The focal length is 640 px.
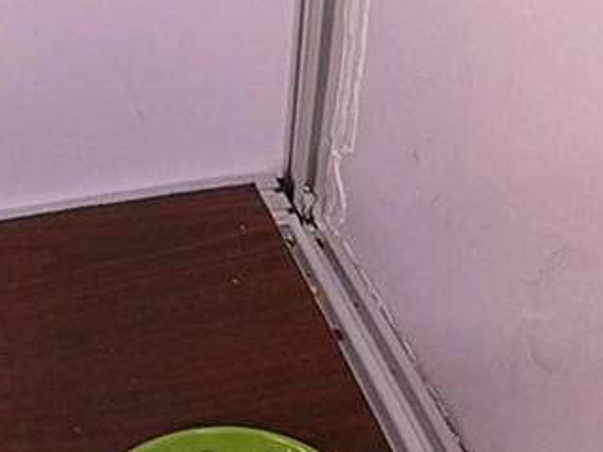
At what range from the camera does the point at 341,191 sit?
524mm

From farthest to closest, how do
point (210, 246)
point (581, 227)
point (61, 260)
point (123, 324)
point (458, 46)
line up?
point (210, 246)
point (61, 260)
point (123, 324)
point (458, 46)
point (581, 227)

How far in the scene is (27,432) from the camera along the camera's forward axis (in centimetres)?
30.8

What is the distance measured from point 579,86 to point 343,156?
10.37 inches

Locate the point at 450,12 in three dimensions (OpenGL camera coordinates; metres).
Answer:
(0.086, 0.120, -0.345)

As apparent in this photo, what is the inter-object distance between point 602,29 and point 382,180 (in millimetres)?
229

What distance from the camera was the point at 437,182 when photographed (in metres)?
0.39

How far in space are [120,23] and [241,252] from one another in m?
0.19

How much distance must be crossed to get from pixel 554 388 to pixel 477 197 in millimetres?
112

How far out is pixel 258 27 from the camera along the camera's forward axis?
1.550ft

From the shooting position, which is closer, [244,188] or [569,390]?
[569,390]

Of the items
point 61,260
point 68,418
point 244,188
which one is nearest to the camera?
point 68,418

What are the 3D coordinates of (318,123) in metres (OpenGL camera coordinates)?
(0.014, 0.082, -0.513)

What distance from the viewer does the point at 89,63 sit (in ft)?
1.44

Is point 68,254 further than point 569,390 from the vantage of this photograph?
Yes

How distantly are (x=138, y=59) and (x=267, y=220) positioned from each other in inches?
6.04

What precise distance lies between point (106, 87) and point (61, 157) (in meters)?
0.07

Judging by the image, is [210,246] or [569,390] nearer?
[569,390]

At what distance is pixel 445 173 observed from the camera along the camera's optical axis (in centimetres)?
37.9

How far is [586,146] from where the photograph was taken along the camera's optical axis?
264 mm

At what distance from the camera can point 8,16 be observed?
1.300ft

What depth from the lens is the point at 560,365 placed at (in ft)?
0.97

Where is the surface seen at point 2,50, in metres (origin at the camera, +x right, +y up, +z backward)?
(-0.208, 0.128, -0.409)
